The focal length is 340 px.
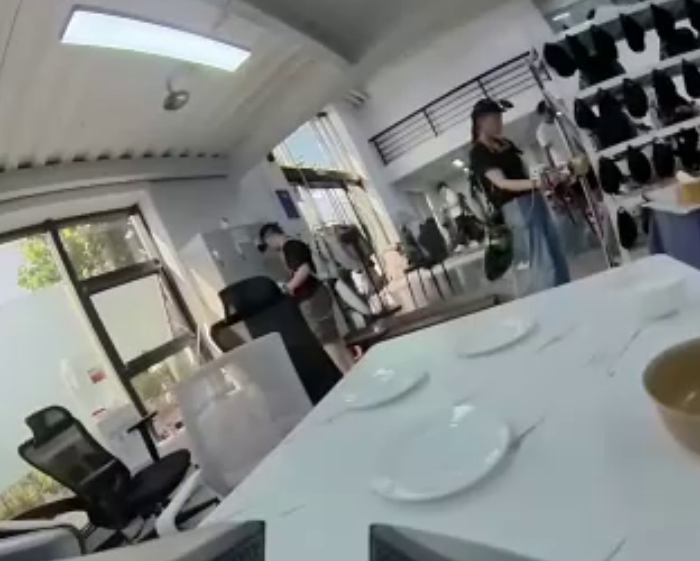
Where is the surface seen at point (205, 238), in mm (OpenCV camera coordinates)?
(-1250, -398, 2846)

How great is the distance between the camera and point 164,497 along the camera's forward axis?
4.408 ft

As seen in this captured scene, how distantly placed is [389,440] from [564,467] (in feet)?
0.682

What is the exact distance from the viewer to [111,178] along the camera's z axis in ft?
8.697

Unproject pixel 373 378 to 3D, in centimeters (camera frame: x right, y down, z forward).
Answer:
(4.8, 18.8, 64.1)

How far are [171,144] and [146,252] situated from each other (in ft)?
3.663

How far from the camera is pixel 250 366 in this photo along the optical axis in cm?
108.0

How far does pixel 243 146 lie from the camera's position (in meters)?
3.858

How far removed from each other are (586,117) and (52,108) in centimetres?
355.5

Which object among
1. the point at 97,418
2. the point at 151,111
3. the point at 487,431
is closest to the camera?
the point at 487,431

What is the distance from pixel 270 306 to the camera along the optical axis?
1.635 meters

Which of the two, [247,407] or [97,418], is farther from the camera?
[97,418]

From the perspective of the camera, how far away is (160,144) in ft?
9.936

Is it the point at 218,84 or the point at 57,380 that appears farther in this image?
the point at 218,84

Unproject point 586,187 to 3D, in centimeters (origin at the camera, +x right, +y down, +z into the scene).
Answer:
(191.5, -82.5, 255.7)

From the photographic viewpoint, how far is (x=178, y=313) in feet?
10.275

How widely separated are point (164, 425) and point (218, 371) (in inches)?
82.85

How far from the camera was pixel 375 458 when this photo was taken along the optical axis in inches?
14.00

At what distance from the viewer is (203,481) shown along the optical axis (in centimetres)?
93.5

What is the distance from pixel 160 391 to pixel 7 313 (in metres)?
1.473

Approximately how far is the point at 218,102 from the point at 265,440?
3089 mm

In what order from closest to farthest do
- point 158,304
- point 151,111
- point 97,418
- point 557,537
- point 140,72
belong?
1. point 557,537
2. point 97,418
3. point 140,72
4. point 151,111
5. point 158,304

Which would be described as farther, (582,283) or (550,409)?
(582,283)
